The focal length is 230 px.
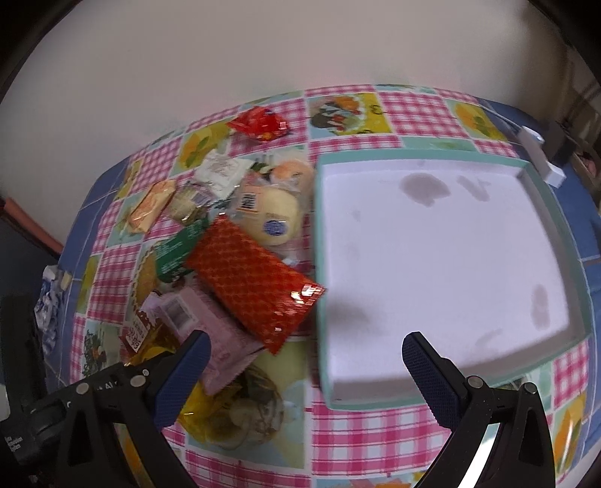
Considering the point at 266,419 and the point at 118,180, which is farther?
the point at 118,180

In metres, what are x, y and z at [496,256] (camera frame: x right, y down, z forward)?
(0.187, -0.007, 0.168)

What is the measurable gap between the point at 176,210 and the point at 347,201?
0.206m

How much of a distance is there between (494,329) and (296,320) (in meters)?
0.172

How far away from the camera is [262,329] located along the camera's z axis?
159 millimetres

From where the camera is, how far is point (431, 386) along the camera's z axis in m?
0.072

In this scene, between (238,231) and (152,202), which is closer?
(238,231)

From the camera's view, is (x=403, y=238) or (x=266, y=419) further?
(x=403, y=238)

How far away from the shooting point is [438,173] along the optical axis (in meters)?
0.219

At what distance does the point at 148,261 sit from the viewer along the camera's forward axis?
0.257 m

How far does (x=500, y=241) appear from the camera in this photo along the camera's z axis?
0.173 m

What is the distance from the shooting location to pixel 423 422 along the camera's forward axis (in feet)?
0.433

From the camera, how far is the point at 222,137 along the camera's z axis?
13.05 inches

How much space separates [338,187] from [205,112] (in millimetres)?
368

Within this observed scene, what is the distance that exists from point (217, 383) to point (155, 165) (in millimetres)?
434

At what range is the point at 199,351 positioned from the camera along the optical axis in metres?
0.092

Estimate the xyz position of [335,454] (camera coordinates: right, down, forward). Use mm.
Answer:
(25, 149, 134)
